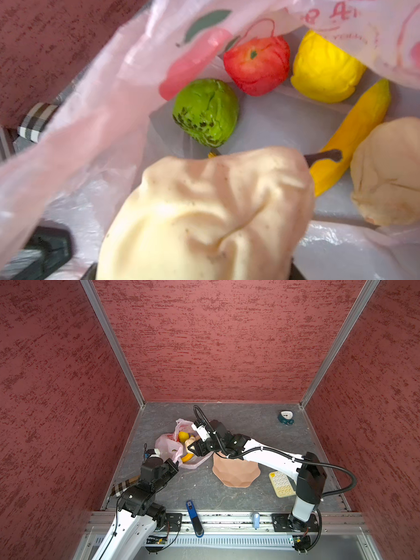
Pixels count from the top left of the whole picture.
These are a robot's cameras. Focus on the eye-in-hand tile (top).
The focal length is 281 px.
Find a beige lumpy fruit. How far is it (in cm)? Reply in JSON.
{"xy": [202, 232], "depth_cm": 8.6}
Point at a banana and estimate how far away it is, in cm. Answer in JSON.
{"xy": [353, 133], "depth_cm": 24.1}
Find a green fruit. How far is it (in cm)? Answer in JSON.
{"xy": [206, 111], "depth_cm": 28.7}
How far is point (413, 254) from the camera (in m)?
0.225
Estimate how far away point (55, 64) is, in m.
0.514
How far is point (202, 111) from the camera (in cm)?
28.7
